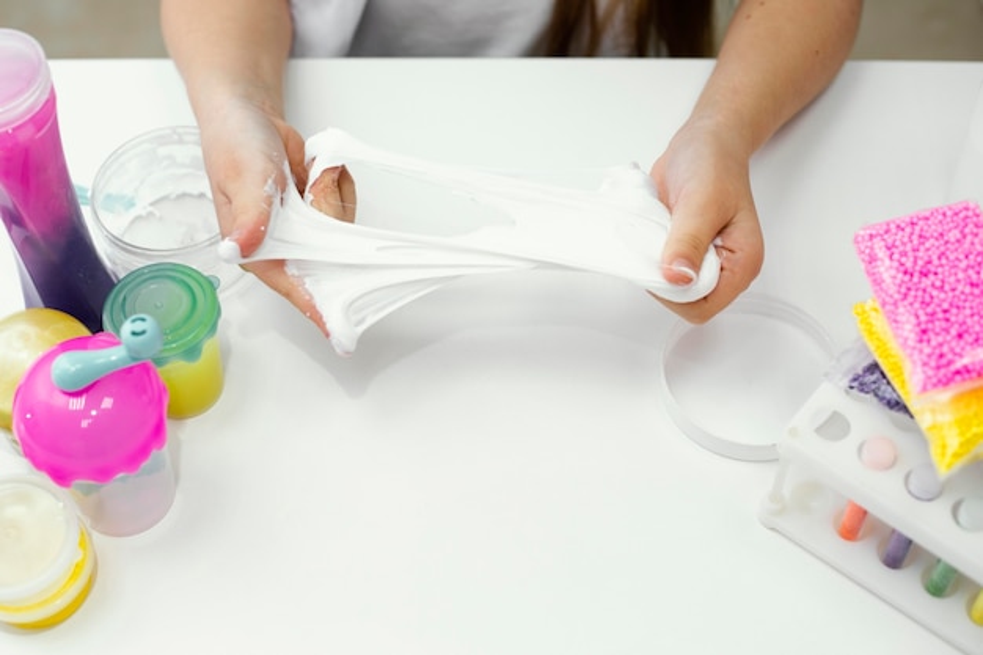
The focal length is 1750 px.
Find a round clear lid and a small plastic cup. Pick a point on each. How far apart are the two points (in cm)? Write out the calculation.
Round clear lid: pixel (743, 374), depth ≈ 84.7 cm
Small plastic cup: pixel (99, 432), depth ≈ 74.5 cm
Difference across the image ≈ 29.0 cm
Depth difference = 84.7 - 74.5 = 10.2 cm
Straight-line distance = √(difference across the image² + depth difference²) = √(29.0² + 10.2²) = 30.7 cm
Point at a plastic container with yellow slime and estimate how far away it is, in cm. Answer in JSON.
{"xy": [179, 330], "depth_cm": 79.3}
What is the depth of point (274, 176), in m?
0.826
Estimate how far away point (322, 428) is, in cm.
82.6
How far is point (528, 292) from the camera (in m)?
0.869
